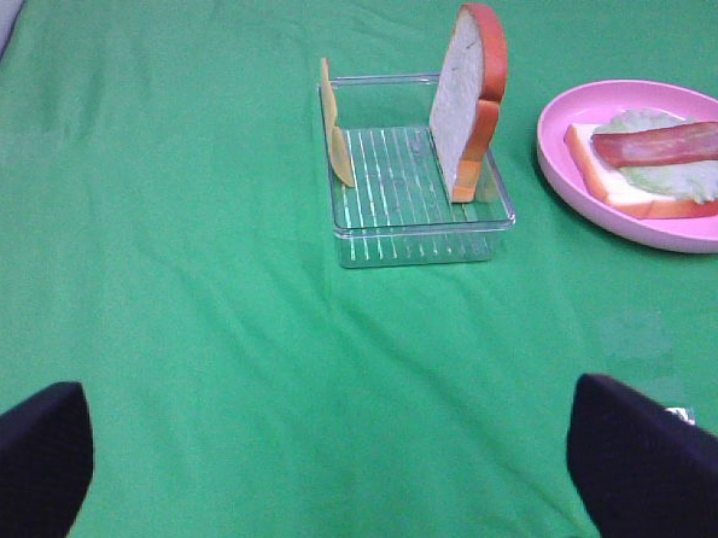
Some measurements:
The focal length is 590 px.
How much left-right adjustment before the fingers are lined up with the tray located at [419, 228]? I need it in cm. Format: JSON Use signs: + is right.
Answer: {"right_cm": 7.0}
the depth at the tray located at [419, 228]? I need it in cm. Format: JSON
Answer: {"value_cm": 43.5}
